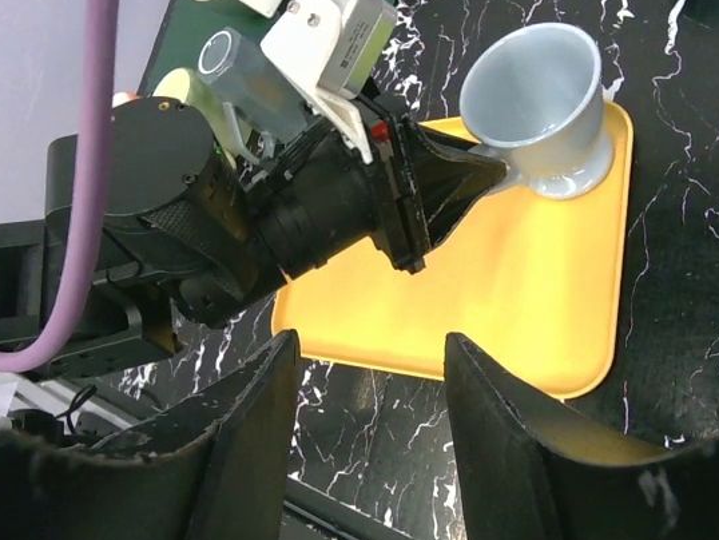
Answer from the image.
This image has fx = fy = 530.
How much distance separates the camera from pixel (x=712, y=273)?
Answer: 31.7 centimetres
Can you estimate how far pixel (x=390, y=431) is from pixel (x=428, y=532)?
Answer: 7.9 centimetres
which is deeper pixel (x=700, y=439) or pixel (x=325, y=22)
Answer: pixel (x=700, y=439)
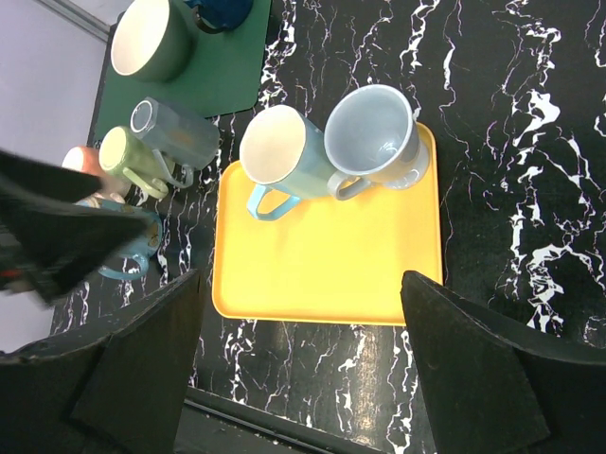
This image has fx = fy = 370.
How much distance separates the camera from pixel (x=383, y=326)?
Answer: 39.5 centimetres
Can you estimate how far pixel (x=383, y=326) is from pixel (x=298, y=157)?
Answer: 19.9 centimetres
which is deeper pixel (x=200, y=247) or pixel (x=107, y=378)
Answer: pixel (x=200, y=247)
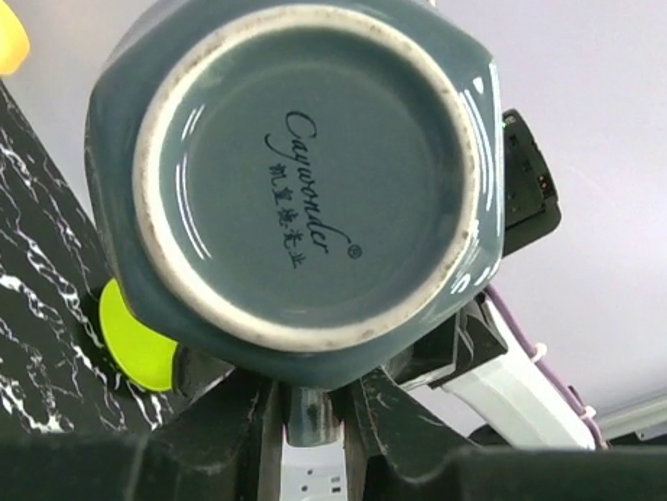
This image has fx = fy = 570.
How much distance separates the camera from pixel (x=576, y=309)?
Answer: 75.1 centimetres
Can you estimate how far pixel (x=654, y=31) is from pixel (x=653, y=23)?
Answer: 0.8 centimetres
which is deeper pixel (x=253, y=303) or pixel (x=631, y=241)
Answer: pixel (x=631, y=241)
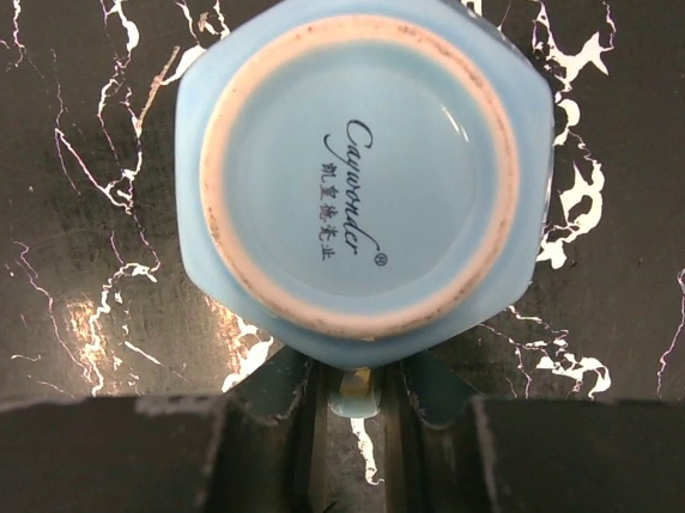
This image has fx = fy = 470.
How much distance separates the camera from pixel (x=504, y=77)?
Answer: 7.5 centimetres
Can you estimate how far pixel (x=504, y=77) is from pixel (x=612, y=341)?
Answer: 14.9 centimetres
